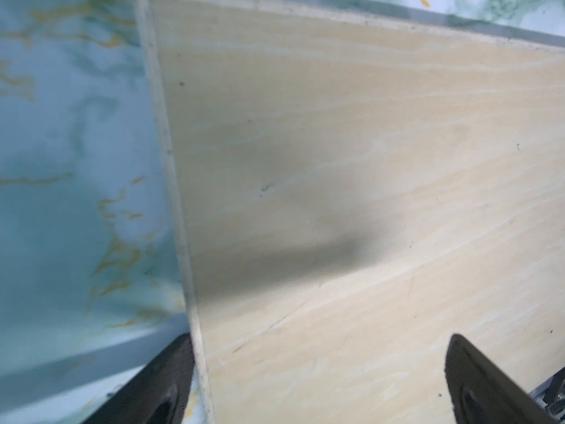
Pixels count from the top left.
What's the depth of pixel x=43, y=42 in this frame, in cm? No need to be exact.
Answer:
Somewhere near 6 cm.
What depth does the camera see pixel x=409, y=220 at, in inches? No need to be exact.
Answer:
Maybe 4 in.
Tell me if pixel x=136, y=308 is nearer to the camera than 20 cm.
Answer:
yep
